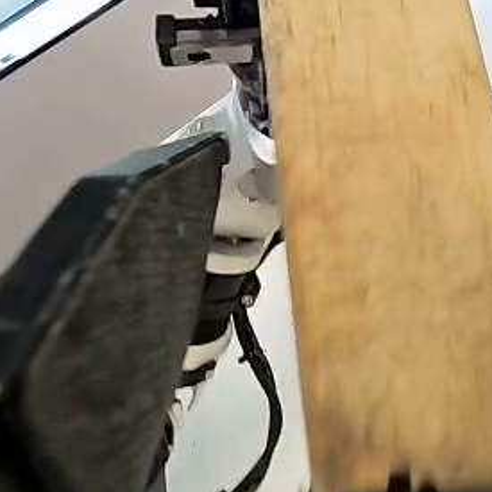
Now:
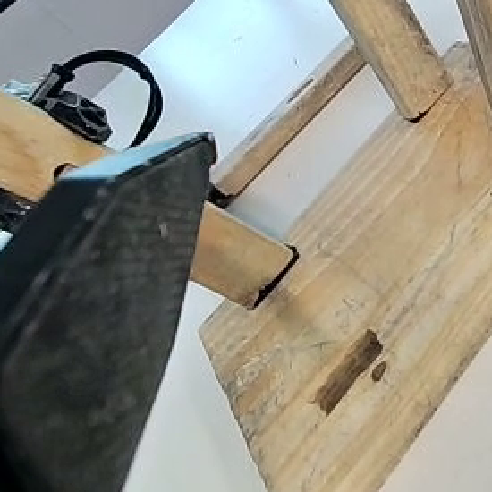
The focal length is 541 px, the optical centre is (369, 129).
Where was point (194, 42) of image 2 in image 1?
hidden
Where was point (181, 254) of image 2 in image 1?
on the gripper
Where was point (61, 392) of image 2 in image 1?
on the gripper
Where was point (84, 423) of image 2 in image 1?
on the gripper
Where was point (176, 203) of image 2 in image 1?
on the gripper
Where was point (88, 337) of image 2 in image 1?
on the gripper
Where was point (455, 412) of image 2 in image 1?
out of view
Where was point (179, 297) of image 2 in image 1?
on the gripper
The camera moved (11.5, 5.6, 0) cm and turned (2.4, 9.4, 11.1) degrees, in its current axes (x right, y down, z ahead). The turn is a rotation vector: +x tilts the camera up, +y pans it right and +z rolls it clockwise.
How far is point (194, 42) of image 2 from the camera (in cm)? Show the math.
Match in image 1: hidden, so can't triangulate
Estimated depth: about 81.5 cm
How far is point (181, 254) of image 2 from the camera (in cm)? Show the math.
Match in image 1: it moves with the camera, so can't triangulate
Estimated depth: about 8.7 cm
